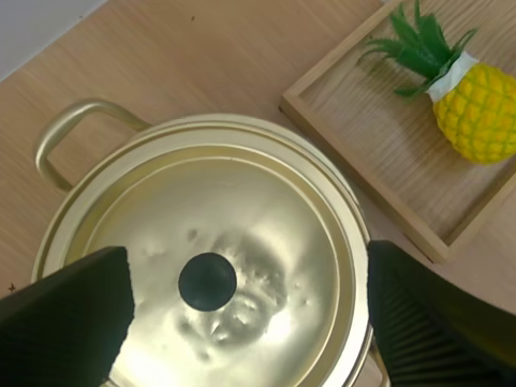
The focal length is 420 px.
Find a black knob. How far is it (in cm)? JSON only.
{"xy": [206, 281], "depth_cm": 19.9}
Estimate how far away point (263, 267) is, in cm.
21.3
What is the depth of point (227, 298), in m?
0.206
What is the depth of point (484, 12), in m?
0.331
